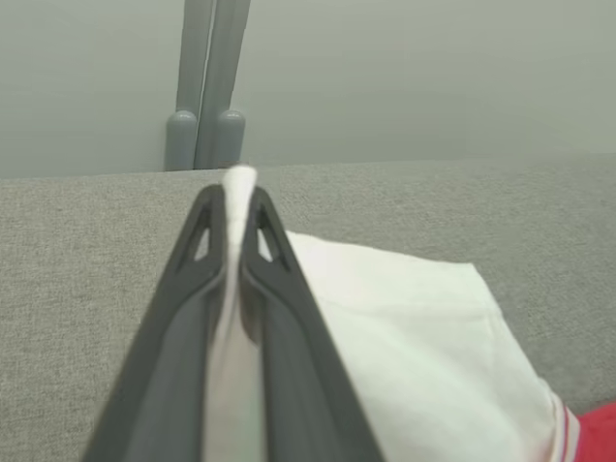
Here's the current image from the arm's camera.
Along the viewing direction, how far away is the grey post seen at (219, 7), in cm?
49.6
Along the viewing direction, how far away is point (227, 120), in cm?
59.9
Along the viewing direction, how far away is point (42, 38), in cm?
44.2
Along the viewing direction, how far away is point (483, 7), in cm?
63.3
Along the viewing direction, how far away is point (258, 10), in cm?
51.6
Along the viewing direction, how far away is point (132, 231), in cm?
24.8
